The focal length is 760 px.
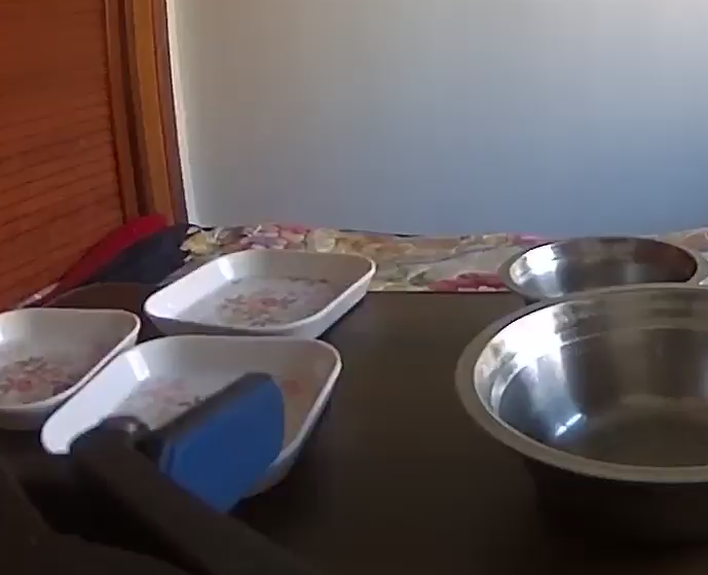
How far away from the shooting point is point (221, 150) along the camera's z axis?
8.305 ft

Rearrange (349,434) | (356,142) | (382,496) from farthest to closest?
(356,142) > (349,434) > (382,496)

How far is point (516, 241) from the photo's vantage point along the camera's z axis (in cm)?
148.5

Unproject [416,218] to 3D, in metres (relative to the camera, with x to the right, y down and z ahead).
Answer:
(0.196, -0.215, 2.374)

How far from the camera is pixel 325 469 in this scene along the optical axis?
13.20 inches

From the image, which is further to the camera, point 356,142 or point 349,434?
point 356,142

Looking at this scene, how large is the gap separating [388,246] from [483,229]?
2.788ft

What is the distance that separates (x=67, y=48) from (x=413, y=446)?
1104 millimetres

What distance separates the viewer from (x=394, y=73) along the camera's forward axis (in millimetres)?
2251

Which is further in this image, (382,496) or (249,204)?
(249,204)

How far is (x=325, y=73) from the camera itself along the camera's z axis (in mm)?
2324

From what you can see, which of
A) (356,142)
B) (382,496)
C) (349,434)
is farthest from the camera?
(356,142)

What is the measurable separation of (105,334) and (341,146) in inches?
76.35

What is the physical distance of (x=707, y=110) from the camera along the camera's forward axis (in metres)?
1.973

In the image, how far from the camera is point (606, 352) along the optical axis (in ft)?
1.187

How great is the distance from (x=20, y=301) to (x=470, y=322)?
89.8 centimetres

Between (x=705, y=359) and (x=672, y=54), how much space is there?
74.60 inches

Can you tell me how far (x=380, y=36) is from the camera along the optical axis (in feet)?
7.309

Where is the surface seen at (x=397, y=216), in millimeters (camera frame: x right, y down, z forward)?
(136, -223, 2392)

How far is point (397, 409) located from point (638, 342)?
126mm

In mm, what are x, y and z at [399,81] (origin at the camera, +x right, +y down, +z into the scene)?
(127, -620, 2254)

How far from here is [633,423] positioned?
1.146 feet
